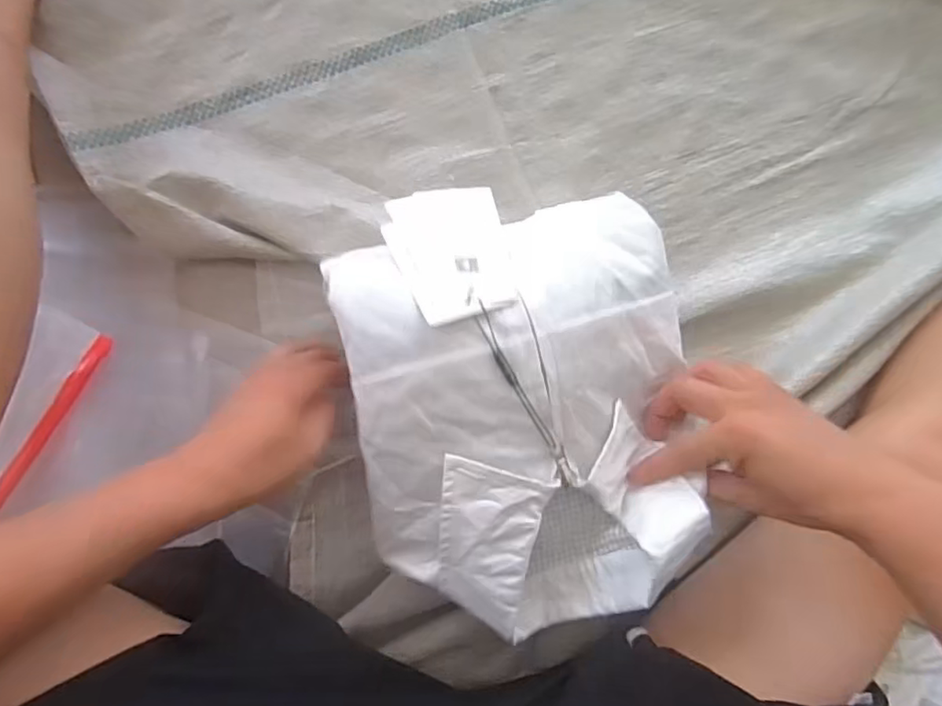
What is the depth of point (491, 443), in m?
0.416
